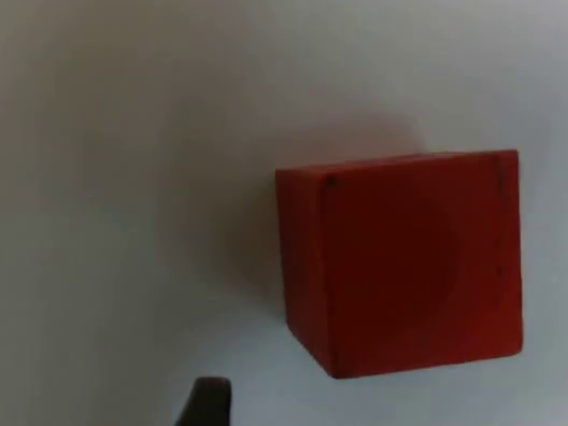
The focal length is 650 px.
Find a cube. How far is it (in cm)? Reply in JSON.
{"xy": [401, 264], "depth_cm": 15.7}
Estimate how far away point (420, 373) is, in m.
0.214
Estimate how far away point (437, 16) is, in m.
0.202
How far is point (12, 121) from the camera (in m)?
0.191
